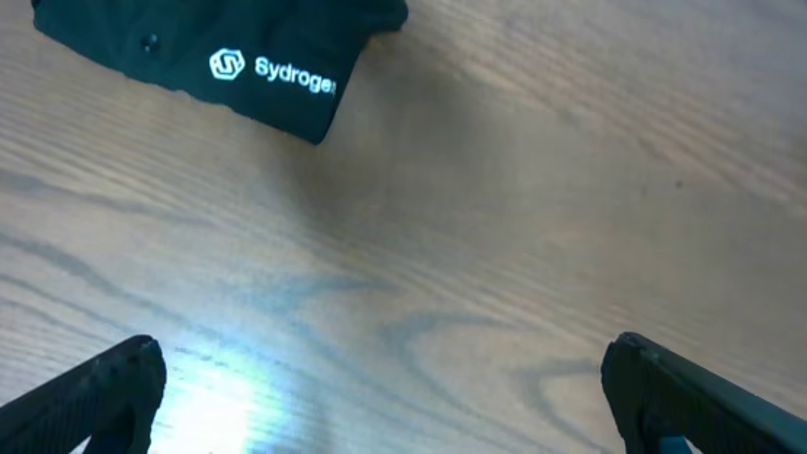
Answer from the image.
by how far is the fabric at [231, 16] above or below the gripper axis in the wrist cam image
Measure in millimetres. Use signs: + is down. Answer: -38
